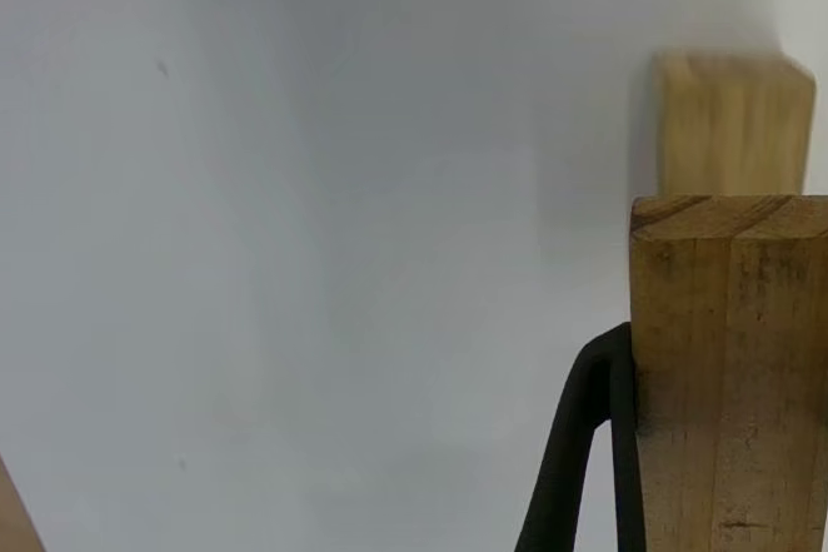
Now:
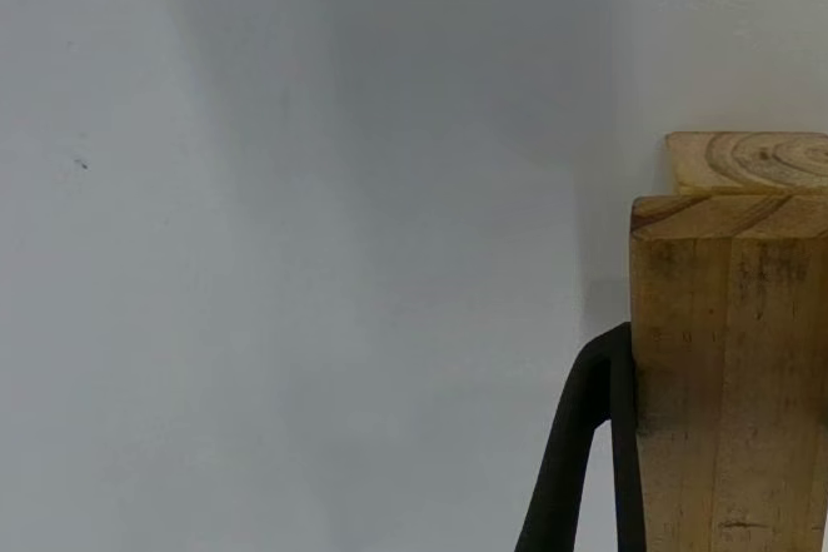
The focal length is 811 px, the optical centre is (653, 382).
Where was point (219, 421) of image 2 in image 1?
[237, 344]
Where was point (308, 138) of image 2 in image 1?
[334, 79]
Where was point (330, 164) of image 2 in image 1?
[353, 103]
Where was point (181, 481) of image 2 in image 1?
[198, 403]
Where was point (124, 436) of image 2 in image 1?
[148, 358]
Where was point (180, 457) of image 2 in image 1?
[199, 379]
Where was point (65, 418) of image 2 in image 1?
[94, 340]
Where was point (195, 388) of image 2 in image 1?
[217, 312]
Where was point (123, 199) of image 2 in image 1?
[164, 131]
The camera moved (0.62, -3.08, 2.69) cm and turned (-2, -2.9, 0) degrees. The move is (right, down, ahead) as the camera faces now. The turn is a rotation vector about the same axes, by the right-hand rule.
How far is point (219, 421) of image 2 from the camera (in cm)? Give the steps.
Same point in image 1: (237, 344)
Lens distortion: small
Without the rotation = (237, 344) rotated by (2, 2.9, 0) degrees = (287, 317)
Shift in y = 317 − 421 = -104 px
Pixels from centre = 317 − 382 = -65 px
Depth = (focal length × move down − pixels from centre × move ahead) ÷ shift = (811 × (-3.08) − (-65) × 2.69) ÷ (-104) = (-2497.88 − (-174.85)) ÷ (-104) = -2323.03 ÷ (-104) = 22.3 cm
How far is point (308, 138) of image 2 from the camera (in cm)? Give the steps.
Same point in image 1: (334, 79)
Lens distortion: small
Without the rotation = (334, 79) rotated by (2, 2.9, 0) degrees = (377, 52)
Shift in y = 52 − 138 = -86 px
Pixels from centre = 52 − 382 = -330 px
Depth = (focal length × move down − pixels from centre × move ahead) ÷ shift = (811 × (-3.08) − (-330) × 2.69) ÷ (-86) = (-2497.88 − (-887.7)) ÷ (-86) = -1610.18 ÷ (-86) = 18.7 cm
